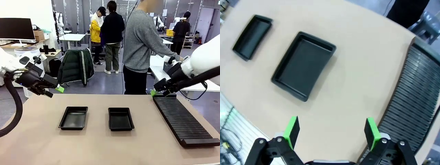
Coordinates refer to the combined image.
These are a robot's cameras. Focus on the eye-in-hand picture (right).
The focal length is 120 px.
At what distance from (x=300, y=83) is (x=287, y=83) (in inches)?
1.77

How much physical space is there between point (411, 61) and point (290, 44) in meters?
0.400

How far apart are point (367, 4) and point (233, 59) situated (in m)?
1.659

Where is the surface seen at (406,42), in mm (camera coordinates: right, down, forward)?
(279, -160, 374)

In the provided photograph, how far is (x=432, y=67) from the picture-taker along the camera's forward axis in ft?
1.087

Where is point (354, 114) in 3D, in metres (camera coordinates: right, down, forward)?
(0.071, 0.087, 0.356)

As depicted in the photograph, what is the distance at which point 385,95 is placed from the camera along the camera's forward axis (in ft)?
1.170

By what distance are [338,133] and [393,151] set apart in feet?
0.934

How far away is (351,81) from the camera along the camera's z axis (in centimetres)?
37.0

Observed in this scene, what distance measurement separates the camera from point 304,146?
1.153ft

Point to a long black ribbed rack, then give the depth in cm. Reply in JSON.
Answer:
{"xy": [409, 99], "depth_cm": 32.7}

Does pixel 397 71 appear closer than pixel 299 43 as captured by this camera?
Yes

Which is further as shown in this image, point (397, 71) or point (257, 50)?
point (257, 50)

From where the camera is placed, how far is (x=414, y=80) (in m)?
0.334

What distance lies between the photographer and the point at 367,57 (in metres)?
0.377

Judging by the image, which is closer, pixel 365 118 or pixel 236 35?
pixel 365 118

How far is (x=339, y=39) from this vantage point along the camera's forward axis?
391mm

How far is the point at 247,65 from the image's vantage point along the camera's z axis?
406mm
